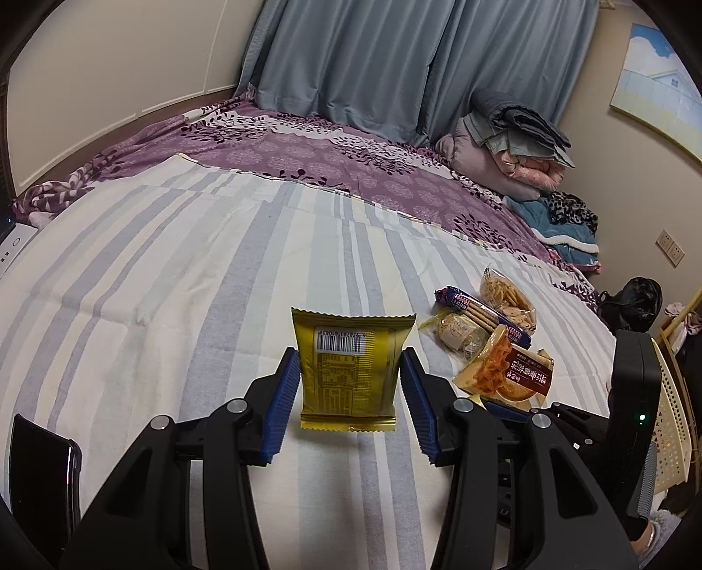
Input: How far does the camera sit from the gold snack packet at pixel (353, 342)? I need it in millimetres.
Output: Approximately 113 mm.
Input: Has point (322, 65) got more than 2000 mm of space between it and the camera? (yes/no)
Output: no
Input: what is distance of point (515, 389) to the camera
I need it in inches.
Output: Close to 7.9 in.
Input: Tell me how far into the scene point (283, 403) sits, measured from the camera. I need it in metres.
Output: About 0.087 m.
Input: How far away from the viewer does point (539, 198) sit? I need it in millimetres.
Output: About 1128 mm from the camera.
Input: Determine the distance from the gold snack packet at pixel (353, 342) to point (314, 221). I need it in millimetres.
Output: Around 288 mm.
